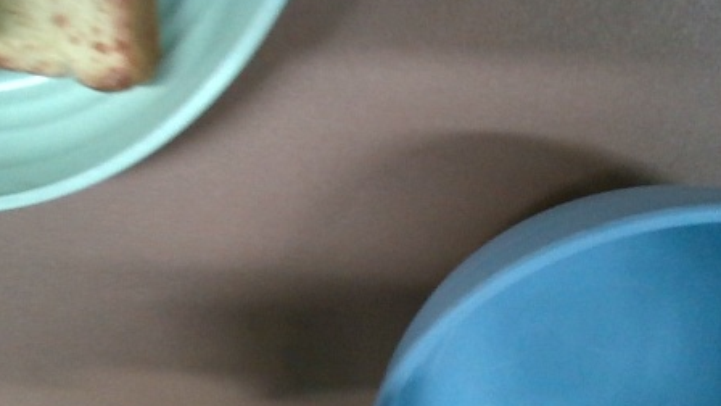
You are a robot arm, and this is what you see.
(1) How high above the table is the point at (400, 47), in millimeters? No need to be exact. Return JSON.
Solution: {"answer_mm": 0}
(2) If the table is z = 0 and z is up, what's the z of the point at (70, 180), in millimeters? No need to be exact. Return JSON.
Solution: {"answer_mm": 28}
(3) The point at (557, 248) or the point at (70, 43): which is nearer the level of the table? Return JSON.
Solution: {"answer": "point at (70, 43)"}
